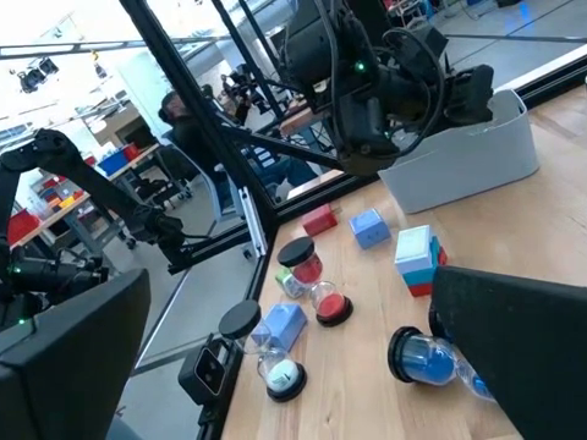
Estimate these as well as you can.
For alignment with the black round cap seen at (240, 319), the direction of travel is left.
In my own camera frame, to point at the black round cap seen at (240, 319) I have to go down.
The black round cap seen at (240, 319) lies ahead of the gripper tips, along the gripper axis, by 228 mm.
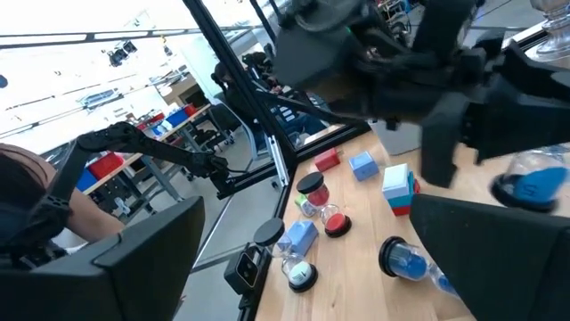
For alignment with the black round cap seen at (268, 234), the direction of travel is left.
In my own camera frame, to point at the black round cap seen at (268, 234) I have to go down.
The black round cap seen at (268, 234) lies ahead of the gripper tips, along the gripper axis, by 224 mm.
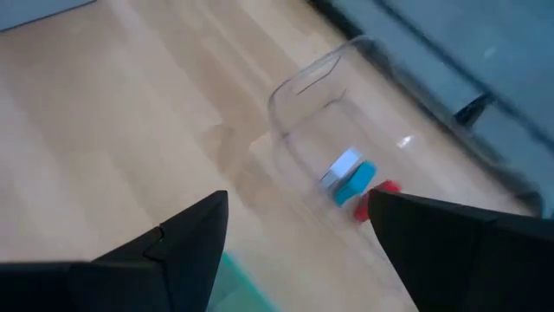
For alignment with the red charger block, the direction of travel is right.
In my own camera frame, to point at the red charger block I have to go down.
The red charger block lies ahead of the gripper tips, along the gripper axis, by 193 mm.
